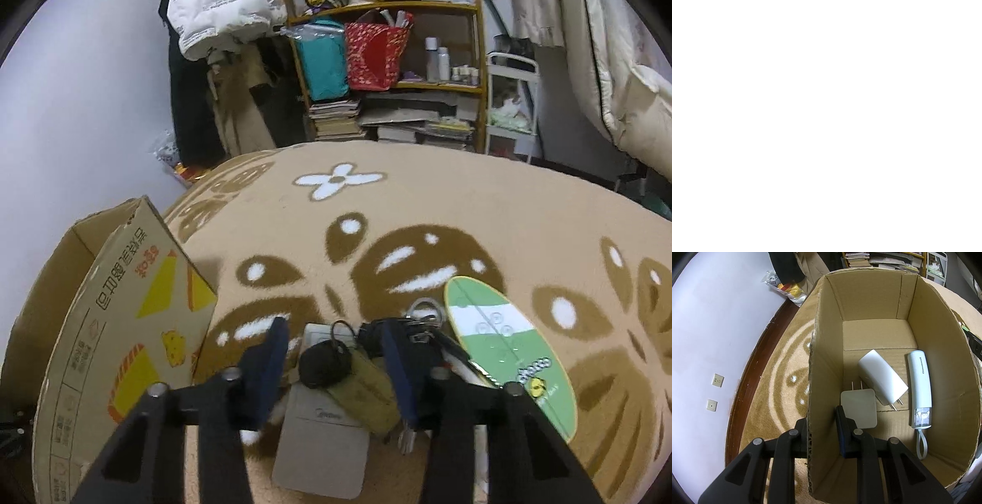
Which is nearer to the camera, would you say: the square white charger at column 858, row 410 or the longer white charger at column 882, row 377?
the longer white charger
Depth of the pale blue flashlight at column 920, row 389 from the viewer? In centimeters, please.
roughly 11.9 cm
Please identify which of point column 812, row 382 and the open cardboard box at column 825, row 368 is nearest the camera.
point column 812, row 382
Given point column 782, row 288 and point column 825, row 366, return the one closer to the camera.
point column 825, row 366
Depth check: which is nearer the camera, point column 905, row 319 or point column 880, row 391?
point column 880, row 391
